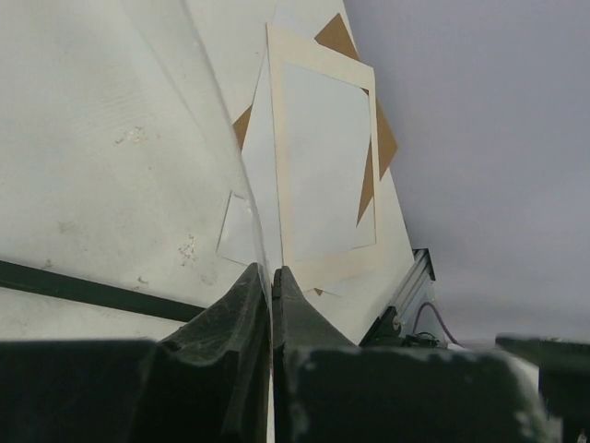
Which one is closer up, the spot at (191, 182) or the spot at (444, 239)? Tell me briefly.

Going with the spot at (191, 182).

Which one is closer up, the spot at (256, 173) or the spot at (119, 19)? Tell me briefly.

Going with the spot at (119, 19).

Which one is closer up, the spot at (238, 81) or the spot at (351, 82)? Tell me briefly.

Going with the spot at (238, 81).

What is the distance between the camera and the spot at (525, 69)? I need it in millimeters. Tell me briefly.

Roughly 690 mm from the viewpoint.

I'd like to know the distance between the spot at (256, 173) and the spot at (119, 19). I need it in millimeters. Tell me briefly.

About 244 mm.

